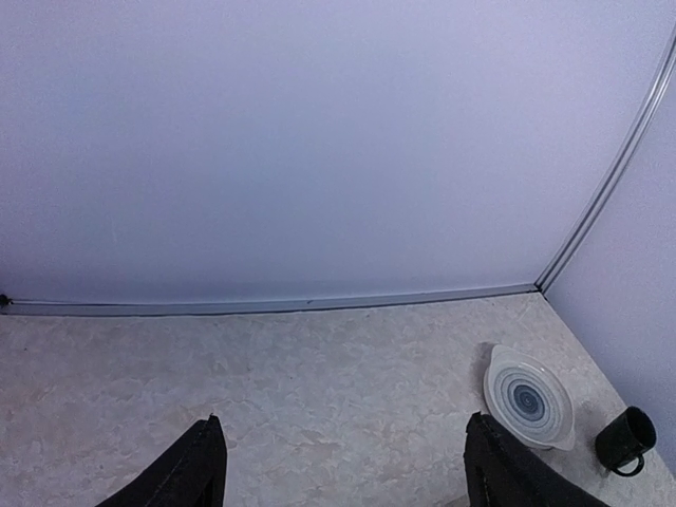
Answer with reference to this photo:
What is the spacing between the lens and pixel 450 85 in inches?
17.59

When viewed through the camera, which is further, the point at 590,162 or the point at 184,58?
the point at 590,162

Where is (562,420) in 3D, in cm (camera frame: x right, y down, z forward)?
(37.2, 27.8, 50.4)

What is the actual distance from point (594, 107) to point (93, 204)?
82.9 cm

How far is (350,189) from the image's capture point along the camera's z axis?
50.7 cm

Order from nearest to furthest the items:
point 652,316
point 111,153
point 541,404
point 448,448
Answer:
point 111,153 → point 448,448 → point 541,404 → point 652,316

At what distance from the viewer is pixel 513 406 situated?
0.51m

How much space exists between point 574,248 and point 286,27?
2.718 feet

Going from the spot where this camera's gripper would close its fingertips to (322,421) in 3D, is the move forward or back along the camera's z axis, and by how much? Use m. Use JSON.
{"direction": "forward", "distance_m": 0.333}

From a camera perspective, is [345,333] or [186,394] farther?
[345,333]

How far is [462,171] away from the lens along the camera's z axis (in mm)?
554

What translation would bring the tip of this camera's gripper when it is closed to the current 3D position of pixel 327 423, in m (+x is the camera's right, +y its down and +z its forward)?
(-0.015, 0.158, 0.335)

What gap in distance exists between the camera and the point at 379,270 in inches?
25.08

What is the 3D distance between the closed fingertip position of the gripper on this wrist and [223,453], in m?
0.04

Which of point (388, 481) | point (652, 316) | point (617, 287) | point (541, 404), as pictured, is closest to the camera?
point (388, 481)

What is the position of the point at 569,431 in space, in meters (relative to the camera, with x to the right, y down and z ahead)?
(0.370, 0.284, 0.473)

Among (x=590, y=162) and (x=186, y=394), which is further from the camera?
(x=590, y=162)

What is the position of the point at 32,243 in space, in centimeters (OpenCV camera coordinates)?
(-40.6, -1.4, 37.7)

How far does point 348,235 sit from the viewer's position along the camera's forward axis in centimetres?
56.1

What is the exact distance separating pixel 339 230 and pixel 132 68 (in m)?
0.36

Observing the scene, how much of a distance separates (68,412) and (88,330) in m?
0.12

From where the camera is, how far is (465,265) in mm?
718

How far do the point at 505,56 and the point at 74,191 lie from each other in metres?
0.59

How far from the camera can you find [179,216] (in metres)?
0.44

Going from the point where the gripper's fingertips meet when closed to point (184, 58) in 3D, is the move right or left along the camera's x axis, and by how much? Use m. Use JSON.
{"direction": "left", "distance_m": 0.160}

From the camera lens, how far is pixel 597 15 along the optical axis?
0.42m

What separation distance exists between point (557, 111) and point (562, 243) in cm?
39.8
